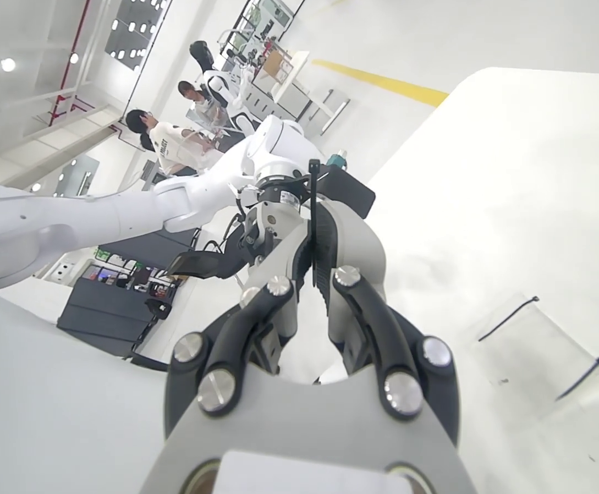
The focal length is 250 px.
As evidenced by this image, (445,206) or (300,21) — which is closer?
(445,206)

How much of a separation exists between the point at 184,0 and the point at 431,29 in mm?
6091

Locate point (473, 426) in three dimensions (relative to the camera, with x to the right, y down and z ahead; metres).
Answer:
(0.207, 0.208, 0.307)

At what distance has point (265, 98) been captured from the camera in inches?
125.50

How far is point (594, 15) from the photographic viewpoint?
87.3cm

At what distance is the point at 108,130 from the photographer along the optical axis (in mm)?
5786

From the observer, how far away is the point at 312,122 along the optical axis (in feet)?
9.708

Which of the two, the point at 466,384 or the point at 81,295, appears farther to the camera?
the point at 81,295

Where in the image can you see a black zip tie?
(314, 209)

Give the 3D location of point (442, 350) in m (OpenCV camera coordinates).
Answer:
(0.041, 0.029, 0.072)

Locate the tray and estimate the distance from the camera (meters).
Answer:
[538,342], 0.282 meters

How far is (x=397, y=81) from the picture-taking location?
1881mm

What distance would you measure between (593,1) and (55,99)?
26.610ft

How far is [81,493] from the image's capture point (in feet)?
0.845

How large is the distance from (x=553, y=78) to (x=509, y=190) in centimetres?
21.3

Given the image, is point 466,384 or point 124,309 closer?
point 466,384

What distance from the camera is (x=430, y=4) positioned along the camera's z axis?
6.202ft

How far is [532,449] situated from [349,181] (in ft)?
1.083

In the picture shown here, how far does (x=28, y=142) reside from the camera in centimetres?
481.0
